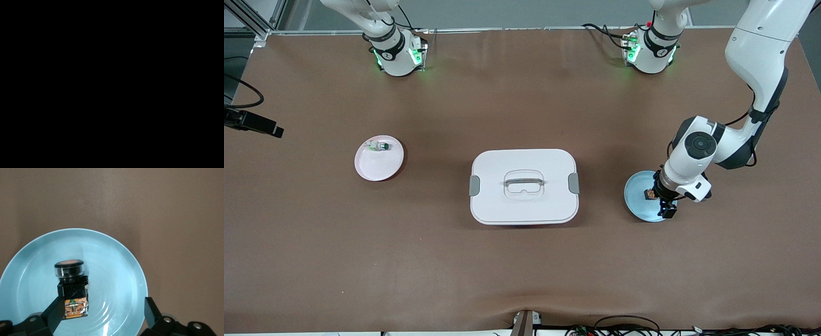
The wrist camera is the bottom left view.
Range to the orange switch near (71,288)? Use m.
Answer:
0.158 m
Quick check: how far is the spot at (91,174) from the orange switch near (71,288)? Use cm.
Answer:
15.1 cm
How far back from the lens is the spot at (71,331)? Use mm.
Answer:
186 mm
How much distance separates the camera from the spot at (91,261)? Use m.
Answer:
0.184 m
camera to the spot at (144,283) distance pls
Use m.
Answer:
0.185 m
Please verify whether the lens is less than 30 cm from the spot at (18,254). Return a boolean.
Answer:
true
